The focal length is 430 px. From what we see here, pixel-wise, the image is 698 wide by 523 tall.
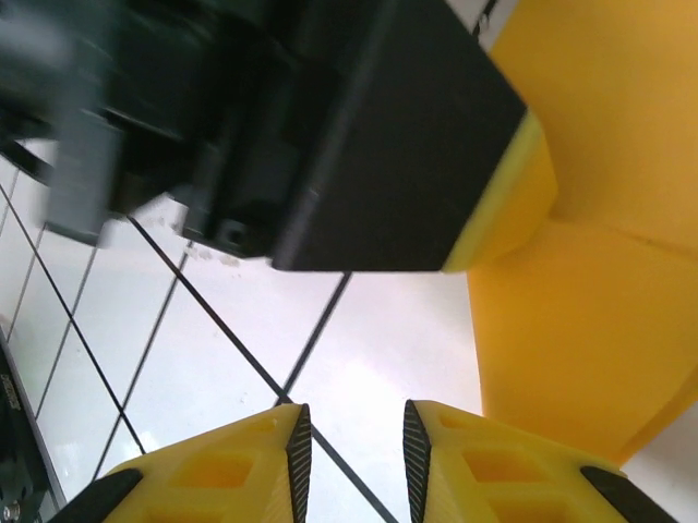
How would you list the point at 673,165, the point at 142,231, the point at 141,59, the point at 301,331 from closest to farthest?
the point at 141,59 → the point at 673,165 → the point at 301,331 → the point at 142,231

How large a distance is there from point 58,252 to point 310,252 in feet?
1.12

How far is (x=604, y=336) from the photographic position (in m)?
0.12

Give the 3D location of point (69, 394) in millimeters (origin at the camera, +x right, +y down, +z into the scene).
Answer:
(-205, 95, 313)

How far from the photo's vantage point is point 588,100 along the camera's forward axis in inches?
4.78

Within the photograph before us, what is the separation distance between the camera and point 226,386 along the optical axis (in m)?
0.21

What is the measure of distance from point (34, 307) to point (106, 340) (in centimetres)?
13.9

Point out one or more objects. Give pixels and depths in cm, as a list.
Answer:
- paper (589, 218): 11.9 cm

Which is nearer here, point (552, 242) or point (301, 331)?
point (552, 242)

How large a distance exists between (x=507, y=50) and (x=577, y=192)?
52 mm

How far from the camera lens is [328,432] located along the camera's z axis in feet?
0.55

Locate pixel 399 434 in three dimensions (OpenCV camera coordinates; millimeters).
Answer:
(18, 59, 150)

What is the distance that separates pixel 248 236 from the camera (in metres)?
0.09

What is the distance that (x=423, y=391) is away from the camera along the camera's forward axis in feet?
0.48

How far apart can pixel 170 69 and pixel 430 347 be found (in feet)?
0.37

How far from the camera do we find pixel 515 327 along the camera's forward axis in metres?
0.13

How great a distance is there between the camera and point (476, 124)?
79mm

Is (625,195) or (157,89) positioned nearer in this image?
(157,89)
